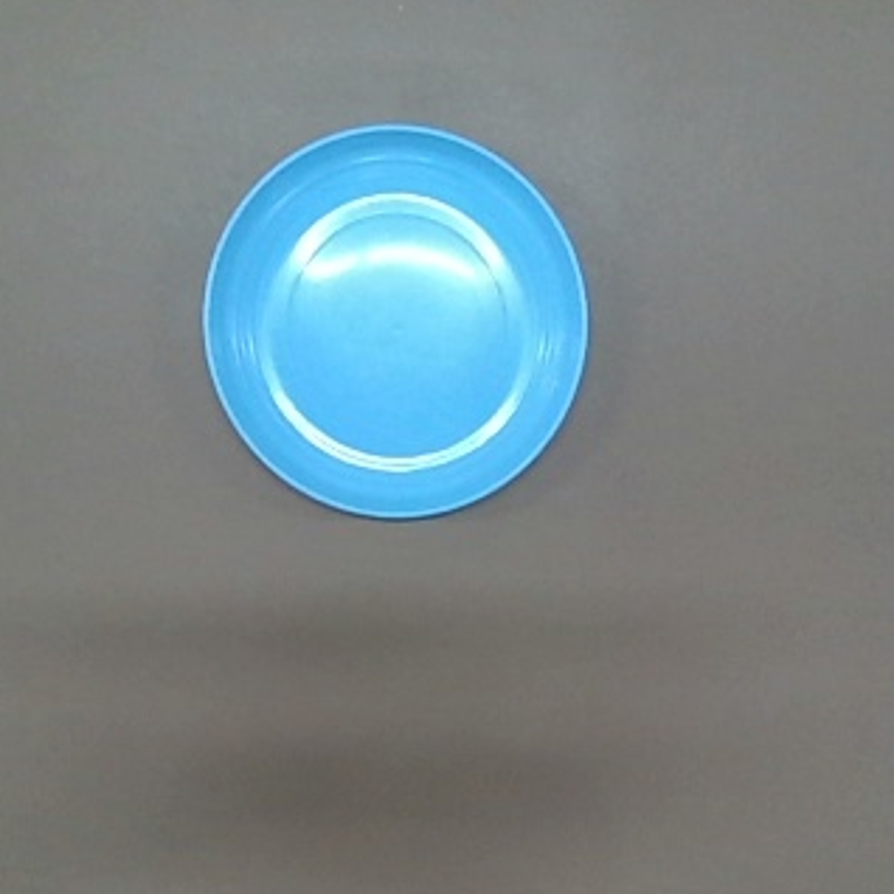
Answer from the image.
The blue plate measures 20 cm across.
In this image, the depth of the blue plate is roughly 57 cm.
